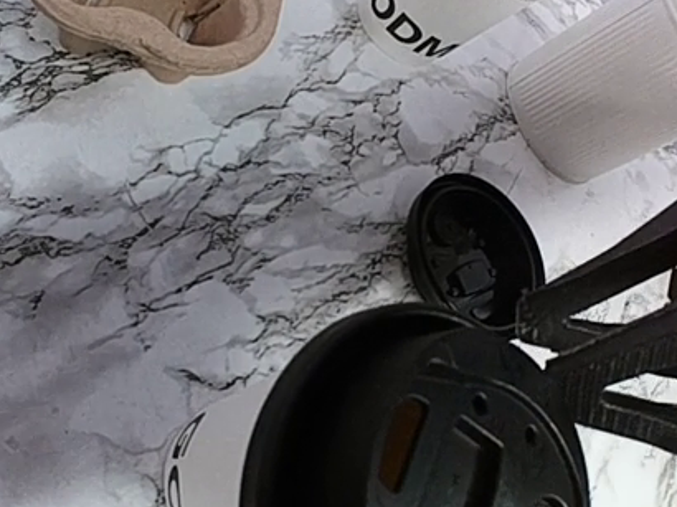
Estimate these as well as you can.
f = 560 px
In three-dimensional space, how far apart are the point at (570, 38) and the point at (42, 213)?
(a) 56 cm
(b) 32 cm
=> b
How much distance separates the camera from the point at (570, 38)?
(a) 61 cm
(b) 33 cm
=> b
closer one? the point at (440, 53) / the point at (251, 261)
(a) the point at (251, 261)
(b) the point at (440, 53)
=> a
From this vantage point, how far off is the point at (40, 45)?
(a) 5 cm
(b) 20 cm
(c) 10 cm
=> b
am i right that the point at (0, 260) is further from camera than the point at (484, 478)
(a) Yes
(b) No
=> a
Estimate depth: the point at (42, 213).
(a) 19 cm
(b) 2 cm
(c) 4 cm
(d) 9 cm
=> a
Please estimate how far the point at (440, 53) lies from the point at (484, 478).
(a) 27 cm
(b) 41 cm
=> a
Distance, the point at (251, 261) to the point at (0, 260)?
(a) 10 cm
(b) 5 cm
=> a
